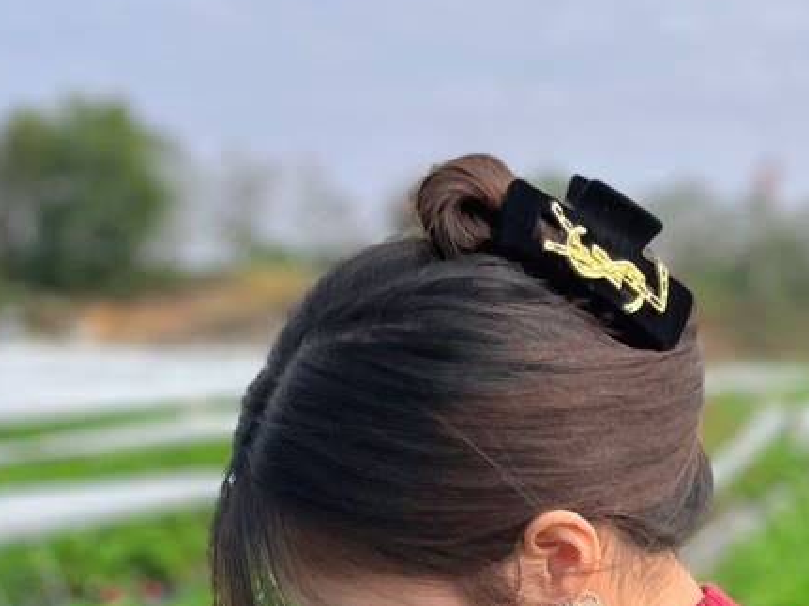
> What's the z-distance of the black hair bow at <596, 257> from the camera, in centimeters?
132.0 cm
